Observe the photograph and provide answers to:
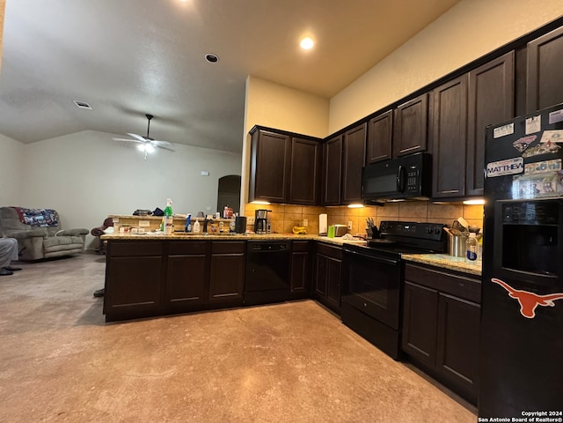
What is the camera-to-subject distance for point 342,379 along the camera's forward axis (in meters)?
1.74

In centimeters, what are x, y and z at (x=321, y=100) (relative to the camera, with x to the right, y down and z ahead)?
(70, -194, 420)

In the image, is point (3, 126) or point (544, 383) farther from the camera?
point (3, 126)

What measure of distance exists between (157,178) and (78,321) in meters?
5.34

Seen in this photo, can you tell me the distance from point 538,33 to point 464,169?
0.91m

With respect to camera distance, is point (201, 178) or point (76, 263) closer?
point (76, 263)

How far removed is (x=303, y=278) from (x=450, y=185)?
2071 millimetres

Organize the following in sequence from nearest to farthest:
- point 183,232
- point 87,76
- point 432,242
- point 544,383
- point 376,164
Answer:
point 544,383
point 432,242
point 376,164
point 183,232
point 87,76

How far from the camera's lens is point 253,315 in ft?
9.18

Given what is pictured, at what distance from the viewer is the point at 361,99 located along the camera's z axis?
355cm

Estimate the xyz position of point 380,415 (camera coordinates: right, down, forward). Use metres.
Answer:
(0.59, 1.21, 1.43)

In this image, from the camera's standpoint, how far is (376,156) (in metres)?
2.81

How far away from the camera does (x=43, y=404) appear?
4.66 ft

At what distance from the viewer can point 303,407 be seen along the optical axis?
4.83ft

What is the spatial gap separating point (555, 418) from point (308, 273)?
8.04 ft

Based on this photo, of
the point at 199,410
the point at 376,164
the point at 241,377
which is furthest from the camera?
the point at 376,164

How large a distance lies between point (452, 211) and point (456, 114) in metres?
0.87

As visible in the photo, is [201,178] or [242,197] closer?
[242,197]

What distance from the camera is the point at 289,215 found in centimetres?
388

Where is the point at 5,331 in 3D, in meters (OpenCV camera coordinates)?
(-2.56, 1.11, 2.24)

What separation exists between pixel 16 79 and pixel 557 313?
6.79 m

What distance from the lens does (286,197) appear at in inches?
140

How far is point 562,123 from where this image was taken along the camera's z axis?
1.11 metres
